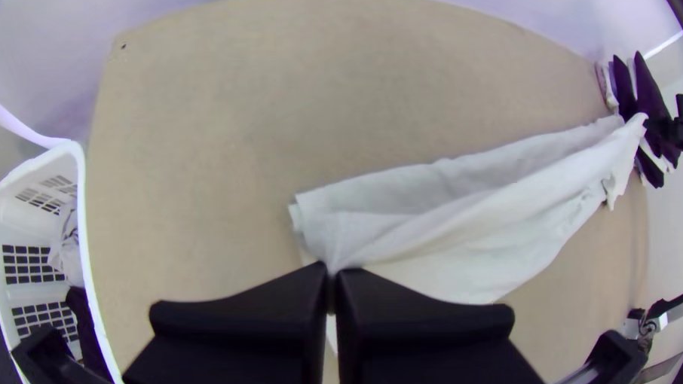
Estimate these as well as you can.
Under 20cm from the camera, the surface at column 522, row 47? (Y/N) N
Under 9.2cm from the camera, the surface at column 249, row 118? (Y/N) N
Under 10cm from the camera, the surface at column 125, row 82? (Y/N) N
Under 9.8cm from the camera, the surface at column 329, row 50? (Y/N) N
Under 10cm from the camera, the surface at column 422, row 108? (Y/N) N
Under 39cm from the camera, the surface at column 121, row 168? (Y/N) Y
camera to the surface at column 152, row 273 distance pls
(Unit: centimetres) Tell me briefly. Somewhere near 16.9cm.
